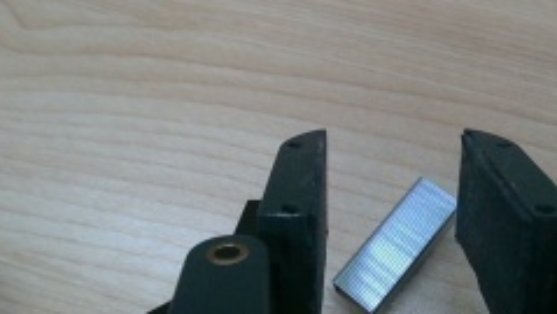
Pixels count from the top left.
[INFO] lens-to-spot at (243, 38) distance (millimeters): 177
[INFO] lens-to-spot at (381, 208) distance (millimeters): 136
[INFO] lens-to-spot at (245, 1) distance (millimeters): 186
